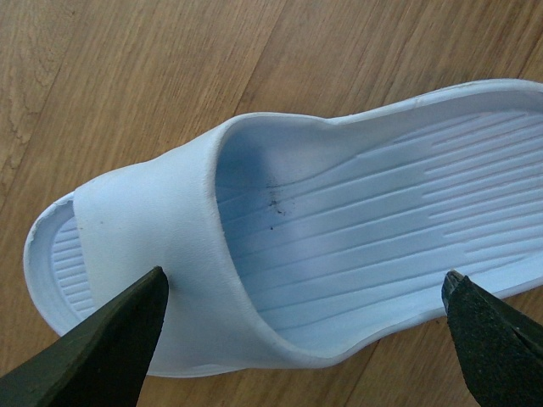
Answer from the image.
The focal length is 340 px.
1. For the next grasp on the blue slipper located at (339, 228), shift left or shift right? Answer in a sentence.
Compared with the jaws, the blue slipper is off to the right.
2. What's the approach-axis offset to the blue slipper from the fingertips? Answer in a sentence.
In the gripper's forward direction, the gap from the tips to the blue slipper measures 3.8 centimetres.
